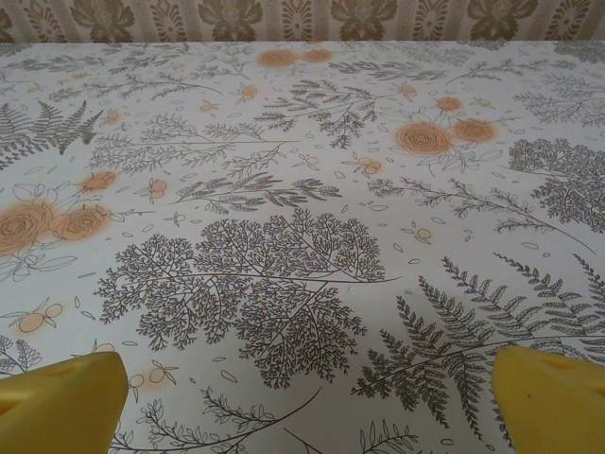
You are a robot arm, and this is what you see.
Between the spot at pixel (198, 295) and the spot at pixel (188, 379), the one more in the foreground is the spot at pixel (188, 379).
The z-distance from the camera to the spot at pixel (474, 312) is 18.3 cm.
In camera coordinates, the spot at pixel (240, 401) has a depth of 16.0 cm.
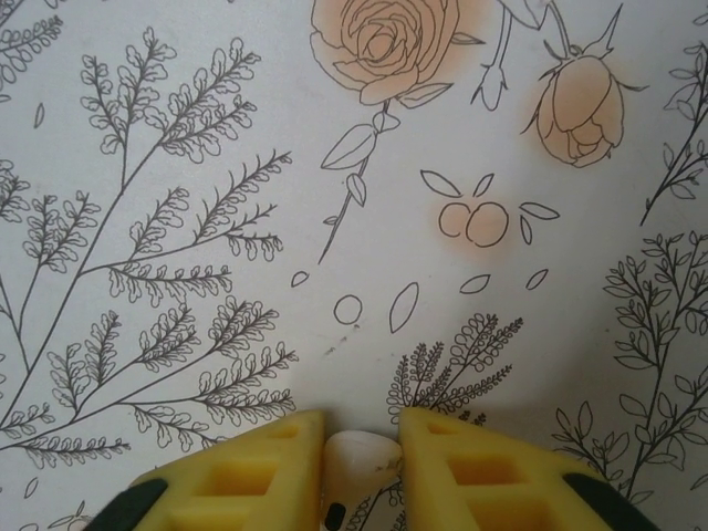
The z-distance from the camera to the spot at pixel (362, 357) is 9.1 cm.
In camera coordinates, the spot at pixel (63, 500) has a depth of 10.2 cm.
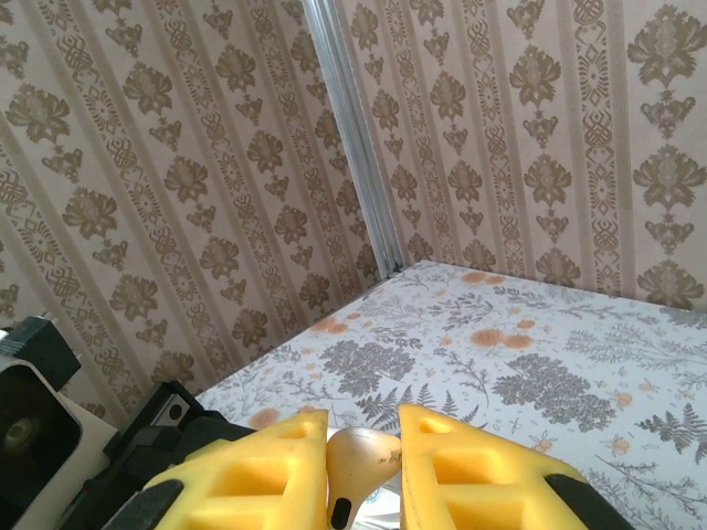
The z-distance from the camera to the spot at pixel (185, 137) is 65.7 cm.
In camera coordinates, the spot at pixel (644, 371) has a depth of 43.8 cm.
